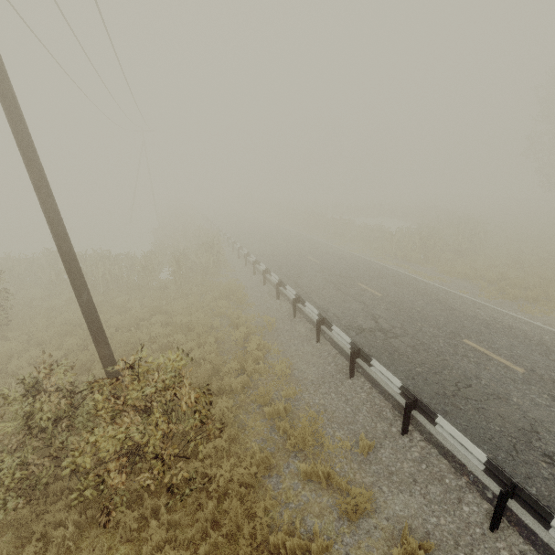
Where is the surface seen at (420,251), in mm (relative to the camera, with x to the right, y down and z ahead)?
(9584, -1740, 19582)

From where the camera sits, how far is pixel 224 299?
1381cm

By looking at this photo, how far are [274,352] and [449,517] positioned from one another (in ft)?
18.7

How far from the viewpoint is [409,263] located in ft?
61.4

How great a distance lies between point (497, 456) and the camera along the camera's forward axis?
18.5 feet

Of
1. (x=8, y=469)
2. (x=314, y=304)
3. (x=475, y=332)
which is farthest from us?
(x=314, y=304)

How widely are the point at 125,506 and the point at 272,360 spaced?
4.91 metres

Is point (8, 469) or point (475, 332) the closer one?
point (8, 469)

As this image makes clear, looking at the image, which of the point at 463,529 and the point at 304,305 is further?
the point at 304,305

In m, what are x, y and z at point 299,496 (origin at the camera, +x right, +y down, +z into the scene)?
(0.39, 3.90, 5.25)

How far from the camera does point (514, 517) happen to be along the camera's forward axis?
4.74 meters

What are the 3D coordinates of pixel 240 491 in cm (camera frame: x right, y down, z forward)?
(-65, 384, 530)

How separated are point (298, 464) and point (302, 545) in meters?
1.41

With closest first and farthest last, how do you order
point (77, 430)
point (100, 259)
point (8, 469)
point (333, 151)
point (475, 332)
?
point (8, 469)
point (77, 430)
point (475, 332)
point (100, 259)
point (333, 151)

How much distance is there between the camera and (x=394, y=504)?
16.7 feet

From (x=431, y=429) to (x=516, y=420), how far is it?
1891mm

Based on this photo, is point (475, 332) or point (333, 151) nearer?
point (475, 332)

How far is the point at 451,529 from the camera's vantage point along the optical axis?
15.4 feet

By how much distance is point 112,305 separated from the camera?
13527mm

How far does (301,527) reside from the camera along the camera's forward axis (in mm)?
4814

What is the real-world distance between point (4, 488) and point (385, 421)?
7241 millimetres
